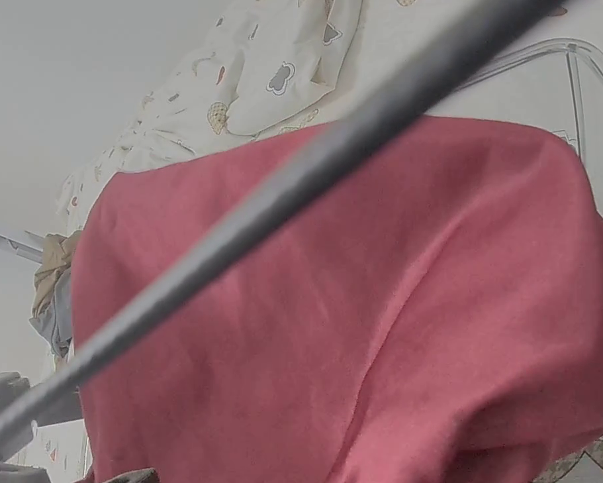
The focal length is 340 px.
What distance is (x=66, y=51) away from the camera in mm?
1016

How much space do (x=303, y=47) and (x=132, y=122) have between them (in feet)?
3.46

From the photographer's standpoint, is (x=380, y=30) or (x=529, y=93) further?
(x=380, y=30)

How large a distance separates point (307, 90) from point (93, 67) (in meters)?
1.10

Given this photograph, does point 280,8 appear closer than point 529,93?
No

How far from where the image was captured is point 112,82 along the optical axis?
1.15 metres

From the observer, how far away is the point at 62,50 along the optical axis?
1010 mm

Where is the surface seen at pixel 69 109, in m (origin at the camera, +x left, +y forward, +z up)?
(0.944, 1.254, 0.573)

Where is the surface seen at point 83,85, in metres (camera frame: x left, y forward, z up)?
(0.817, 1.159, 0.615)

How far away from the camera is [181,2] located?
0.90m

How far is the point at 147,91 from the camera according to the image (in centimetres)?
119.6

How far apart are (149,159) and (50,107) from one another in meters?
0.94

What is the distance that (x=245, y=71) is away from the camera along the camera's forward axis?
527 mm

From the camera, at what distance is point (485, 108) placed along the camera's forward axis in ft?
0.85

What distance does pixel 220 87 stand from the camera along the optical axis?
570 mm

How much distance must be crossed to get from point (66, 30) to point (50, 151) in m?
0.74

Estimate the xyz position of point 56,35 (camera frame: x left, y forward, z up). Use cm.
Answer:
(80.9, 95.4, 72.2)

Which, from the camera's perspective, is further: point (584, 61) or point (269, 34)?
point (269, 34)

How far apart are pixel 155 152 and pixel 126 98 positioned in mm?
724

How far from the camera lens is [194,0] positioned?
89.3 cm

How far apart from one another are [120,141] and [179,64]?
1.168 feet
